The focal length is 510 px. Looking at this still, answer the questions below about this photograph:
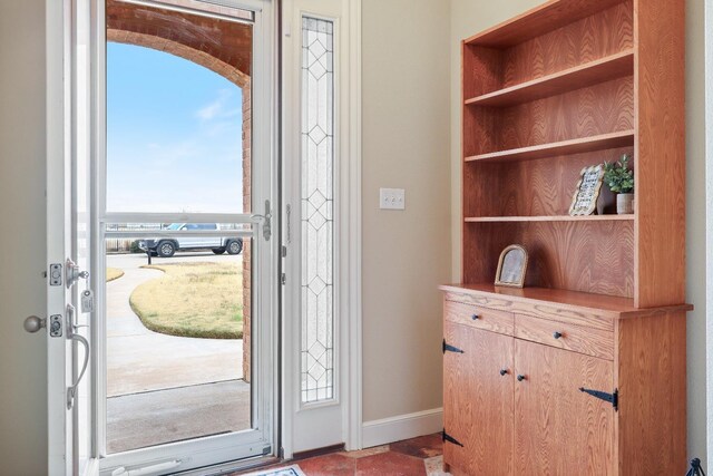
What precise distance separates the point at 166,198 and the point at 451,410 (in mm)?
1703

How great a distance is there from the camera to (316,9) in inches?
103

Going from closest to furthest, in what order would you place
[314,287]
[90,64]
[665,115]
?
1. [665,115]
2. [90,64]
3. [314,287]

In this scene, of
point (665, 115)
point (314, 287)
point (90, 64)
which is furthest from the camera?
point (314, 287)

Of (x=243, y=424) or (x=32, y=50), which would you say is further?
(x=243, y=424)

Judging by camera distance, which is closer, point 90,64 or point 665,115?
point 665,115

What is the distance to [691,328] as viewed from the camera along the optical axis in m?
1.83

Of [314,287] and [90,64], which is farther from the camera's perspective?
[314,287]

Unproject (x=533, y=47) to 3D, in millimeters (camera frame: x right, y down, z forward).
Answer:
(867, -935, 2494)

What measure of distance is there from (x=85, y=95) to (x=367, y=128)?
1341 mm

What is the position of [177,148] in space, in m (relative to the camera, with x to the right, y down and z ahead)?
(-0.88, -0.44, 2.50)

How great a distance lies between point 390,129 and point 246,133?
0.78 metres

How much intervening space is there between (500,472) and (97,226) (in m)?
2.05

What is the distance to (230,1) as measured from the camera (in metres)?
2.54

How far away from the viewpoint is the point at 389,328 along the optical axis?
2807 millimetres

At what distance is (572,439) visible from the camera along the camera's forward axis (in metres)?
1.83

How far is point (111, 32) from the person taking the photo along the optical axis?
7.64 ft

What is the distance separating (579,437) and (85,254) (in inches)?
80.5

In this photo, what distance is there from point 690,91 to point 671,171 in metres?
0.31

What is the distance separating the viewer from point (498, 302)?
216 centimetres

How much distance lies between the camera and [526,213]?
2.54m

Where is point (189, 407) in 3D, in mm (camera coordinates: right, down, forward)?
(-836, 850, 2551)

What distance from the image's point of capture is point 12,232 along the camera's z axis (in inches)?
77.8
